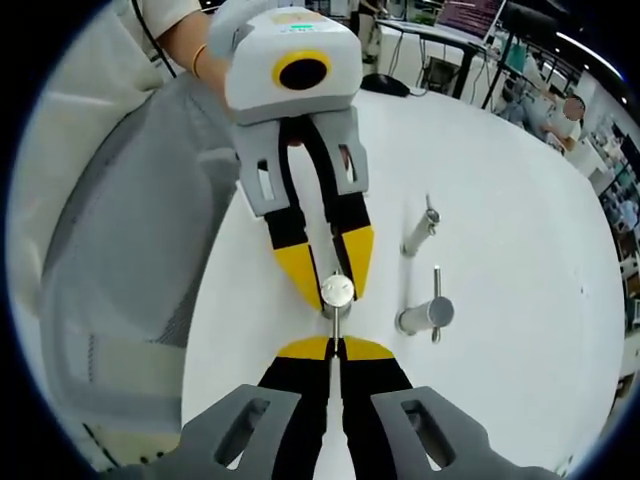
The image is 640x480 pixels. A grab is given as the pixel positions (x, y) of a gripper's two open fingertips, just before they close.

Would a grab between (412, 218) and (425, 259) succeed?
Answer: Yes

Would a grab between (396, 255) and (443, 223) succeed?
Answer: Yes

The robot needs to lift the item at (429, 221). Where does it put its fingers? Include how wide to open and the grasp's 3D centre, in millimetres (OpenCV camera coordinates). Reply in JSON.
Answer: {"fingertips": [[394, 253], [443, 223]], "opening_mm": 60, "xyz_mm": [77, -6, 169]}

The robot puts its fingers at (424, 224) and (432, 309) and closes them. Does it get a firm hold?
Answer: No

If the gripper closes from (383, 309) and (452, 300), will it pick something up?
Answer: Yes

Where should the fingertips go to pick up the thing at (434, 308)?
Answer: [[395, 301], [445, 335]]

